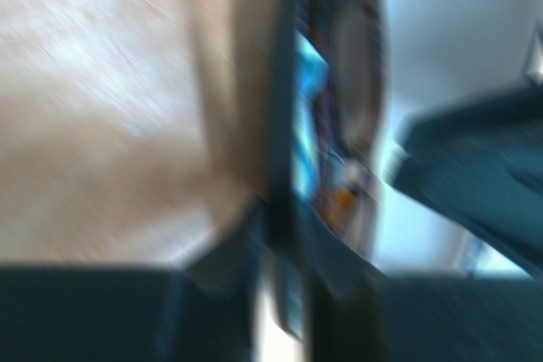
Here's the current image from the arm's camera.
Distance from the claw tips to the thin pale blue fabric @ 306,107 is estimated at 4 centimeters.
